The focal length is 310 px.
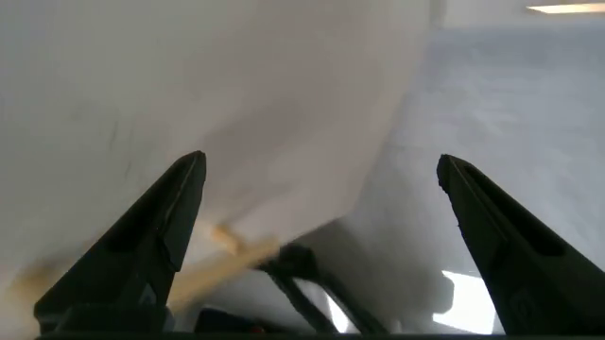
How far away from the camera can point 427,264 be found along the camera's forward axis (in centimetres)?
71.3

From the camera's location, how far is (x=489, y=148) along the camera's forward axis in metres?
0.664

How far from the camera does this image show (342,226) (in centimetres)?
78.0

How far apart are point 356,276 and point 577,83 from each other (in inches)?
24.54

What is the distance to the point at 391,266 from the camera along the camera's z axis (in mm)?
742

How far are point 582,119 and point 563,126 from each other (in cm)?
3.3

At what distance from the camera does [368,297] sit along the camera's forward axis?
2.518ft

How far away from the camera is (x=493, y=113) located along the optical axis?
662 mm

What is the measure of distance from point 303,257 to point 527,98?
583 millimetres

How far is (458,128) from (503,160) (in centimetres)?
11.1

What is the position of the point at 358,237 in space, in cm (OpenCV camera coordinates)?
(14.2, 17.2, 76.6)

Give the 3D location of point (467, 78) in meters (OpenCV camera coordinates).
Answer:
(0.366, -0.197, 0.680)

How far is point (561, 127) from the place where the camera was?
62.4 cm

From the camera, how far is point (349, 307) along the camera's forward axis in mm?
657

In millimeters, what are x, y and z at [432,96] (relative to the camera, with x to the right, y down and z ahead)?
(298, -163, 704)

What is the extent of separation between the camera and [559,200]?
2.049ft

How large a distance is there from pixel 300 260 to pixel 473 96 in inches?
20.54

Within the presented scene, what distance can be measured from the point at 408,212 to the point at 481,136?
0.746 feet
